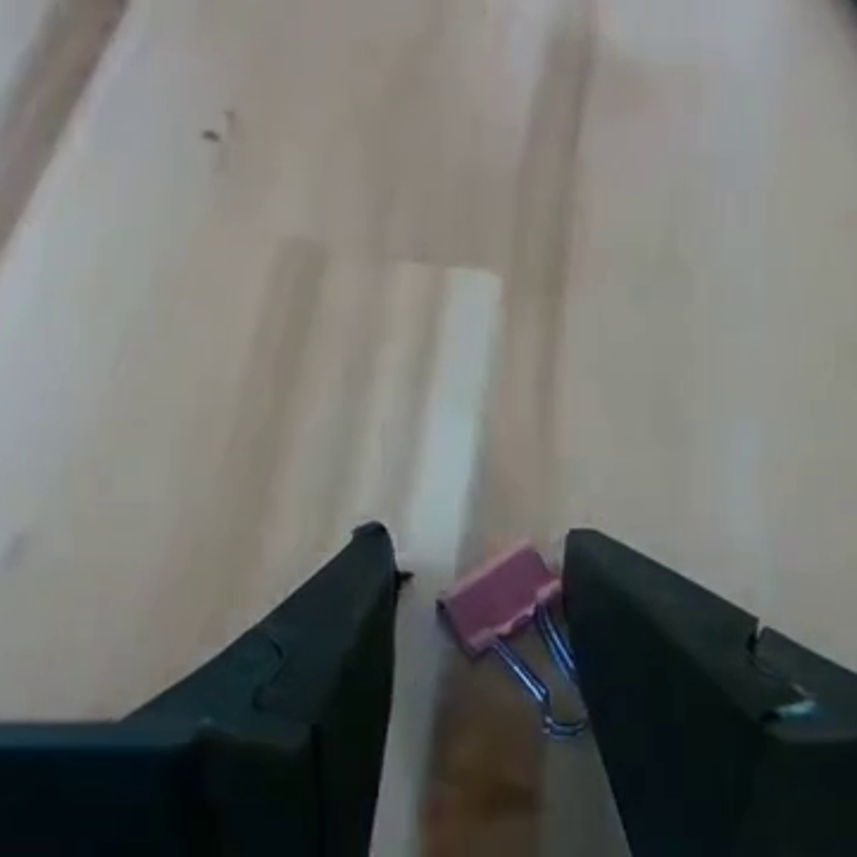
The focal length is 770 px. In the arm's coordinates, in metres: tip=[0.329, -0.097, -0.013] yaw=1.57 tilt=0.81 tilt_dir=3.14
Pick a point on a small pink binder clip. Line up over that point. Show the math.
Small pink binder clip: pixel (498, 598)
Spot straight below the gripper: (492, 569)
Offset right in the picture ≈ 0.001 m
Offset up in the picture ≈ -0.005 m
Picture right, in the arm's axes = (cos(yaw), sin(yaw)) = (cos(1.57), sin(1.57)) = (0.001, 1.000)
Picture up, in the arm's axes = (-sin(yaw), cos(yaw)) = (-1.000, 0.001)
Move = offset right × picture right + offset up × picture up = 0.001 × (0.001, 1.000) + (-0.005) × (-1.000, 0.001) = (0.005, 0.001) m
New position = tip + move = (0.329, -0.097) + (0.005, 0.001) = (0.334, -0.096) m
Length of the move = √(0.005² + 0.001²) = 0.005 m
Lined up to begin with (within 0.02 m)? 0.005 < 0.02, so yes
